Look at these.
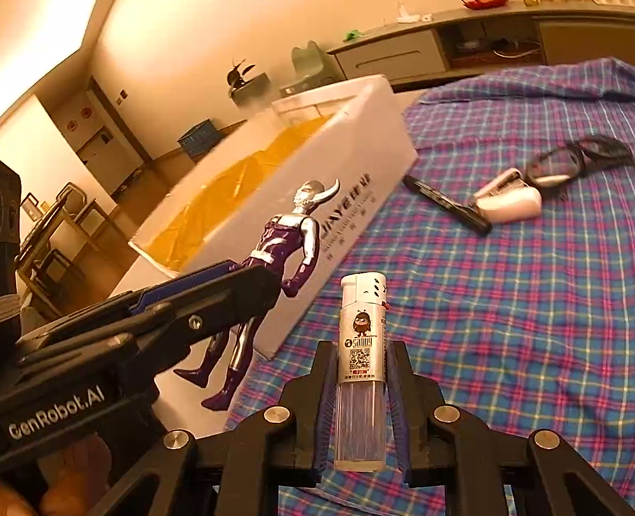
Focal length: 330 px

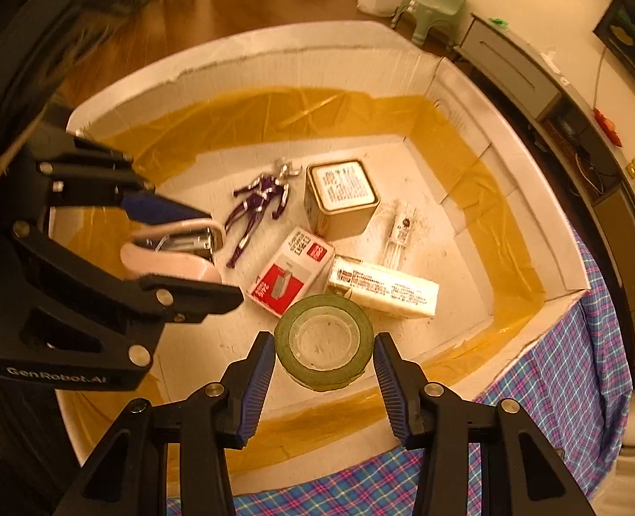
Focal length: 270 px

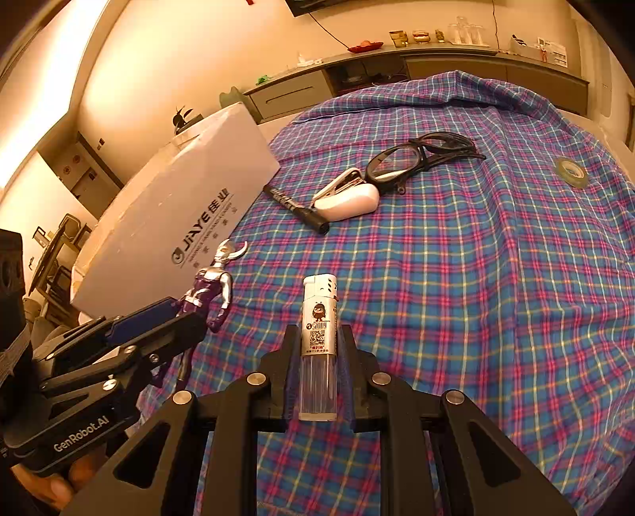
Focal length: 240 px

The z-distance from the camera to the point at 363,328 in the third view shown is 167mm.
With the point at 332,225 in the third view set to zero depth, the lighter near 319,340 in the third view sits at -126mm.
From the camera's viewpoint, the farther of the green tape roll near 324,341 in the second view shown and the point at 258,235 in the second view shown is the point at 258,235 in the second view shown.
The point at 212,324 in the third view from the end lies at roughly 122mm from the camera.
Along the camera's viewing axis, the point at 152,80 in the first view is 3312mm out.
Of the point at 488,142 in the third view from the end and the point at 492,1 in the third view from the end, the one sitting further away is the point at 492,1 in the third view from the end.
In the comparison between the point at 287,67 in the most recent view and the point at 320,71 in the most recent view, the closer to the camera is the point at 320,71 in the most recent view.
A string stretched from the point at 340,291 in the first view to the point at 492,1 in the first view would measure 1709mm.
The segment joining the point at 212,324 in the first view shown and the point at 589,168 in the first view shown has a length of 357mm.
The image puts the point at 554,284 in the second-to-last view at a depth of 142mm.
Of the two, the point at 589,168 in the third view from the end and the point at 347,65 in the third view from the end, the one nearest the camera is the point at 589,168 in the third view from the end.
